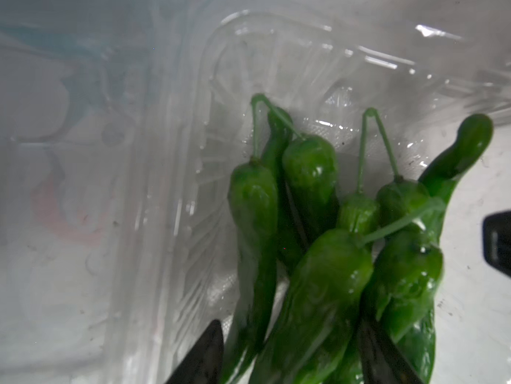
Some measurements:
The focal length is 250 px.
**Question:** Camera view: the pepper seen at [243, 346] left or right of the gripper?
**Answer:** left

